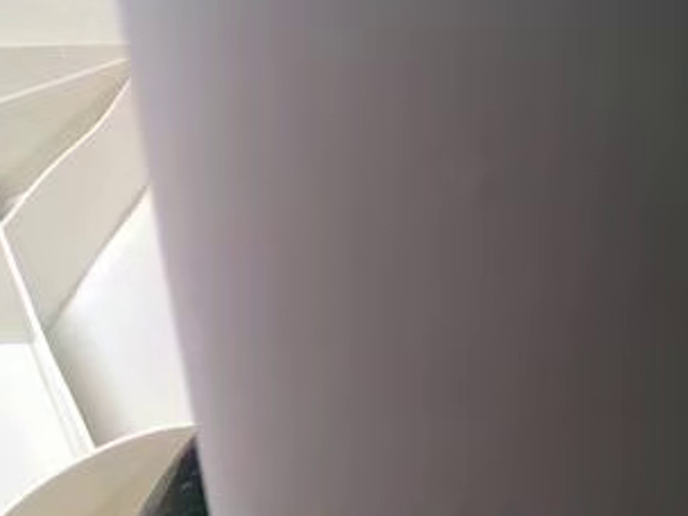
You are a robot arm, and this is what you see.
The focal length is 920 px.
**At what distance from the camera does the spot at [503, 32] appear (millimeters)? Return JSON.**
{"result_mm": 44}

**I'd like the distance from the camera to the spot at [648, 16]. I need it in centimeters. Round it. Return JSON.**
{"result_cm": 4}

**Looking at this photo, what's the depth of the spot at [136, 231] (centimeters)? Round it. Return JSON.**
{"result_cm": 33}

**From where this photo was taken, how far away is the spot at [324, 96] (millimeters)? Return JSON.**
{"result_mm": 48}

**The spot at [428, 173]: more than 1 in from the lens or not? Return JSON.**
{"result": true}

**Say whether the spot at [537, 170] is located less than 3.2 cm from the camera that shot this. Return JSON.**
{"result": false}

